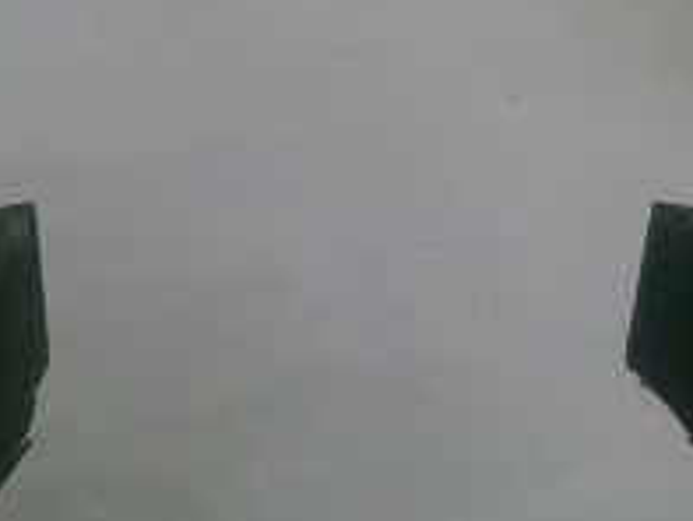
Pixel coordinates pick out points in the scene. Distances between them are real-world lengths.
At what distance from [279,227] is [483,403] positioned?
56 mm

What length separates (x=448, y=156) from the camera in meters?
0.20

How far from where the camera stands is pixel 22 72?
0.577ft

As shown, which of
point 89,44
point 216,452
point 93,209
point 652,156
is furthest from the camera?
point 652,156

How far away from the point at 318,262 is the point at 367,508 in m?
0.05

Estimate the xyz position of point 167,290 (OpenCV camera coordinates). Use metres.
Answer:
(-0.037, 0.006, 0.153)

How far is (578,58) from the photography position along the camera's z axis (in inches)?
9.24

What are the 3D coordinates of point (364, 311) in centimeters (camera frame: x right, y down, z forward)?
(0.3, 1.1, 16.2)

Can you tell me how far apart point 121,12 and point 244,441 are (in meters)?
0.12

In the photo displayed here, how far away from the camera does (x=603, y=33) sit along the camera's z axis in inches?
9.66

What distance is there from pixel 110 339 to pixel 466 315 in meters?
0.07

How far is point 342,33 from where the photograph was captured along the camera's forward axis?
214 millimetres

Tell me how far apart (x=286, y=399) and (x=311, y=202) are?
50 mm

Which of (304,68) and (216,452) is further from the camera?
(304,68)

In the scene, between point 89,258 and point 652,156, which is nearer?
point 89,258

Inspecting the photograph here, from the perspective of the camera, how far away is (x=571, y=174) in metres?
0.20

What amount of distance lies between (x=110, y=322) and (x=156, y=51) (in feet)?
0.27

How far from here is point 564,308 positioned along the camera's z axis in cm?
17.7

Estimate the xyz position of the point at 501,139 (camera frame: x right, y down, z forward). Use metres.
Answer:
(0.040, -0.032, 0.205)

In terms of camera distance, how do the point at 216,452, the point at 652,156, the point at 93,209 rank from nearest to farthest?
the point at 216,452 < the point at 93,209 < the point at 652,156

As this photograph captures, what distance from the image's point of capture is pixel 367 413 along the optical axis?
0.489ft

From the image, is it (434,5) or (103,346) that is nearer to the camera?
(103,346)

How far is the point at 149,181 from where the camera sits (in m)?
0.17
